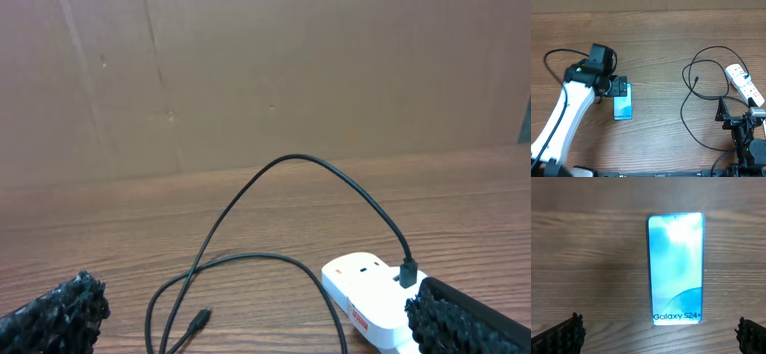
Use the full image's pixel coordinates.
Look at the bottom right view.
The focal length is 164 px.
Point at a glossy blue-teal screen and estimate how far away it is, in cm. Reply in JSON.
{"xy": [676, 267], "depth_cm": 22.9}
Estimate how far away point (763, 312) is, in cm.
25.9
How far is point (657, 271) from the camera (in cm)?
22.8
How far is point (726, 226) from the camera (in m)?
0.228
